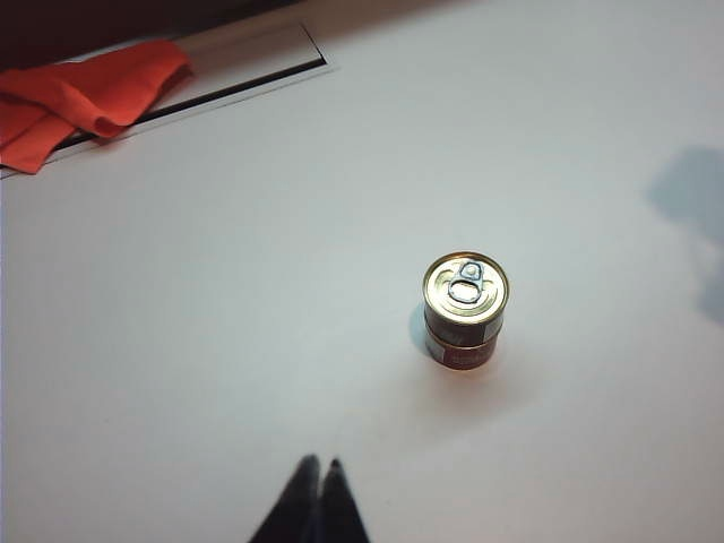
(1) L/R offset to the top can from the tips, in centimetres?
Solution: 6.8 cm right.
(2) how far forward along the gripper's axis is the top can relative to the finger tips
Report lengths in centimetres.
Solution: 21.7 cm.
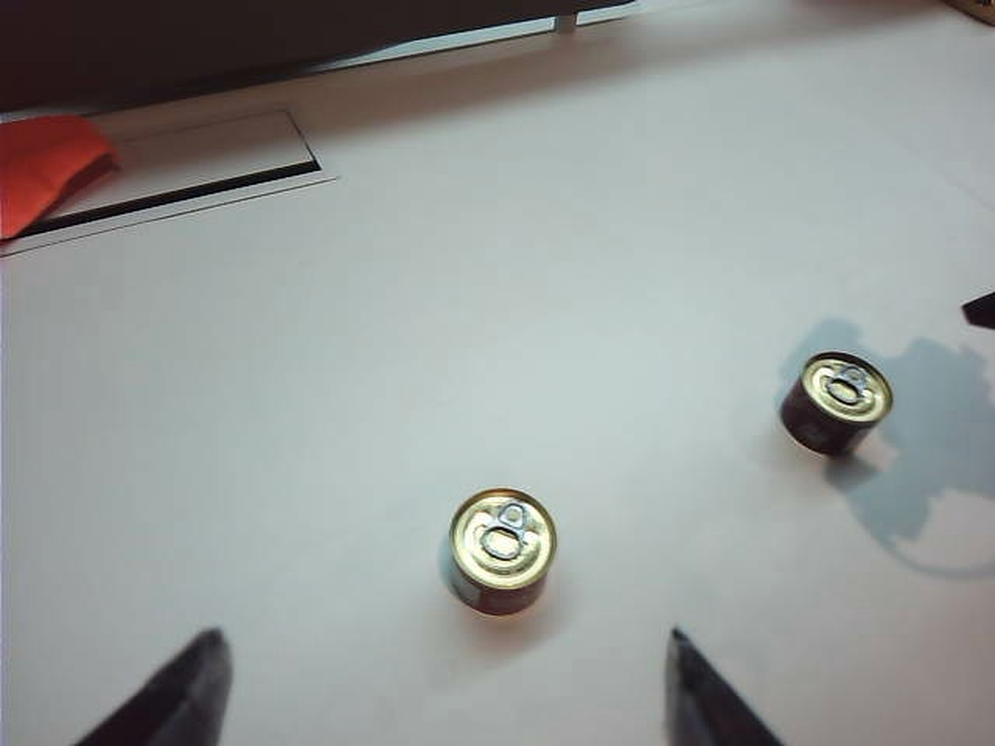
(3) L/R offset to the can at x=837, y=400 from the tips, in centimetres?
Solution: 20.2 cm right.
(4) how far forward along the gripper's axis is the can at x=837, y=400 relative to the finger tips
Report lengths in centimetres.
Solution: 30.2 cm.
